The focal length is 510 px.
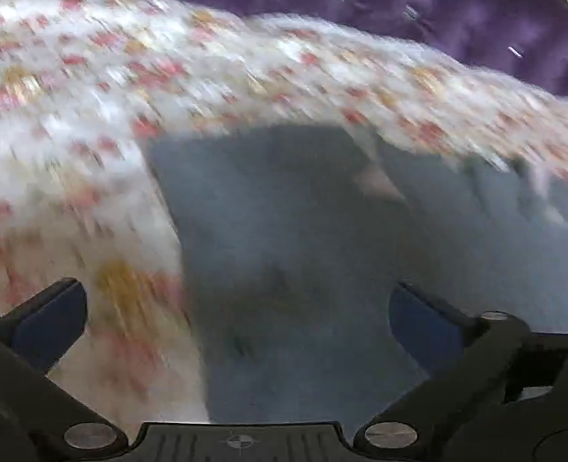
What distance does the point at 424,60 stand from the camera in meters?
0.57

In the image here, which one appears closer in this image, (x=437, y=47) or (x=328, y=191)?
(x=328, y=191)

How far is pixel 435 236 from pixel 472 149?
0.16 meters

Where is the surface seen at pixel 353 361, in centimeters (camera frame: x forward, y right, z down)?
(24.8, 3.5, 6.6)

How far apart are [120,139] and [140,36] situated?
0.17 m

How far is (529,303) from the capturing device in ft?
1.02

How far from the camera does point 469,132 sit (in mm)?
482

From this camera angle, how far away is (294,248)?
28.9cm

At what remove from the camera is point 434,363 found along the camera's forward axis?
113mm

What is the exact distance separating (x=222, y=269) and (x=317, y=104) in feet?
0.73

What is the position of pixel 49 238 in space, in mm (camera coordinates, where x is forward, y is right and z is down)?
(248, -123, 6)

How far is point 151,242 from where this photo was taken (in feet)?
0.88

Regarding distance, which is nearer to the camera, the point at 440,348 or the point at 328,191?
the point at 440,348

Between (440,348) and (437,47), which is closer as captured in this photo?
(440,348)

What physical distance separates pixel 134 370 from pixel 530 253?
287 millimetres

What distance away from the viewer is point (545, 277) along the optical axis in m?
0.34

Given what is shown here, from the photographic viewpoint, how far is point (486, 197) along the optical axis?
38.6 centimetres

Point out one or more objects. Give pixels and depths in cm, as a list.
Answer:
- grey garment (382, 247): 31.1 cm
